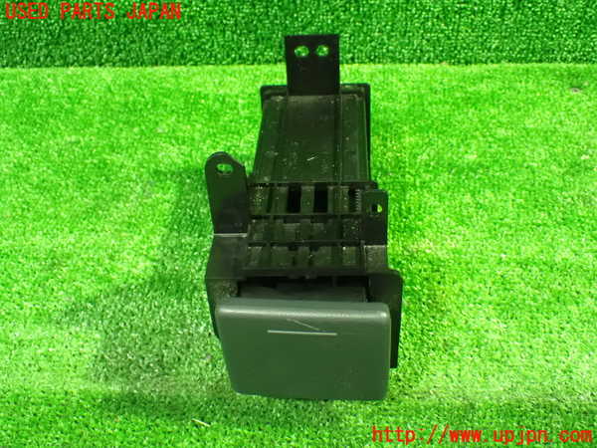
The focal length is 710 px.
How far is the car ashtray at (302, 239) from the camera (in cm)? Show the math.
Opposite edges: (304, 35), (302, 399)
True span: about 25.9 cm
Span in pixels = sqrt((304 - 302)^2 + (399 - 35)^2) = 364 px
Distance from the camera = focal length * true span / span in pixels = 710 * 25.9 / 364 = 50.5 cm
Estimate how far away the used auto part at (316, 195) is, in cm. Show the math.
Opposite edges: (299, 34), (306, 400)
True span: about 26.0 cm
Span in pixels = sqrt((306 - 299)^2 + (400 - 34)^2) = 366 px
Distance from the camera = focal length * true span / span in pixels = 710 * 26.0 / 366 = 50.4 cm
